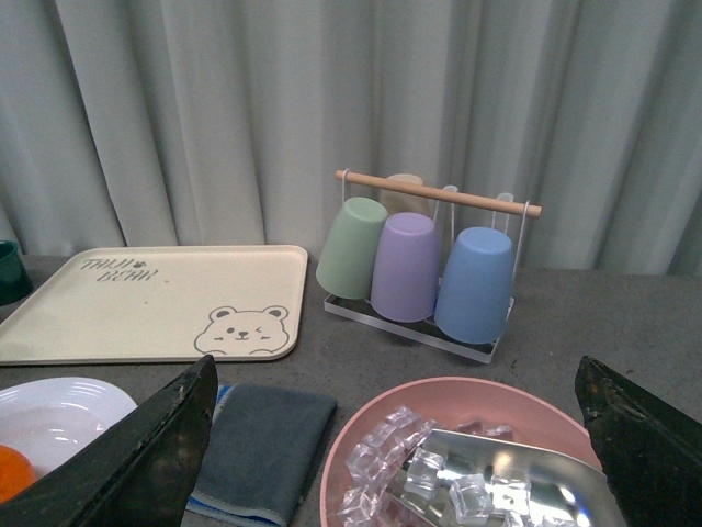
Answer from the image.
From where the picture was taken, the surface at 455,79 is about 58.4 centimetres away.
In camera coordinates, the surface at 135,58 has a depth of 57.9 centimetres.
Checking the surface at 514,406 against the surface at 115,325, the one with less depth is the surface at 514,406.
